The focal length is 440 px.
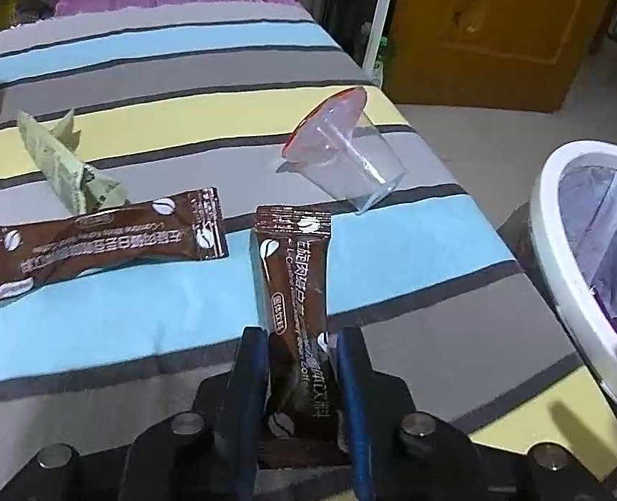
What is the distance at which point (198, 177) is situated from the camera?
0.19 metres

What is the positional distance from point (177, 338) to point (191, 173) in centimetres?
8.2

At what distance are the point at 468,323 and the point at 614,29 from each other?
322.8 cm

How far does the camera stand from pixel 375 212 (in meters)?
0.19

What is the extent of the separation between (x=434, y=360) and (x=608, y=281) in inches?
11.83

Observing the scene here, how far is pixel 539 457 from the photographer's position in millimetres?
66

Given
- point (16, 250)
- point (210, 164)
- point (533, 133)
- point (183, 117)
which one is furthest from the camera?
point (533, 133)

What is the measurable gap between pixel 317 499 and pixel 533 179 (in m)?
1.24

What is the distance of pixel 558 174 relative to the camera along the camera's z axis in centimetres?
22.7

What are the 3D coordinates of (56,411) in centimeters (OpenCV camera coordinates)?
(-7.8, 5.1, 11.4)

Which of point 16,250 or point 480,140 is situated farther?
point 480,140

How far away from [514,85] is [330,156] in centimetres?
139.4

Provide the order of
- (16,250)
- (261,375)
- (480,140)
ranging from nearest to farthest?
(261,375) < (16,250) < (480,140)

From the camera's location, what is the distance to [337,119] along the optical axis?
0.564 feet

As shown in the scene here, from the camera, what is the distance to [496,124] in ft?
4.24

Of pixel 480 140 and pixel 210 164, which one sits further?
pixel 480 140

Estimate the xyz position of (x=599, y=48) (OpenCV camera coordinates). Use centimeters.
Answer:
(192.6, -129.8, 218.7)

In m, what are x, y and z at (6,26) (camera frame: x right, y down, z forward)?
(-0.796, -0.575, 0.837)

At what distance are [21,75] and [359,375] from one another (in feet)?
0.91

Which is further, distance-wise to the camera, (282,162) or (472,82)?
(472,82)

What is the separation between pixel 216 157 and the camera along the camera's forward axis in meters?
0.20

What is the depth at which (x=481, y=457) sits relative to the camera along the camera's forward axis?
0.07 metres

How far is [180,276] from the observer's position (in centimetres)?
15.4
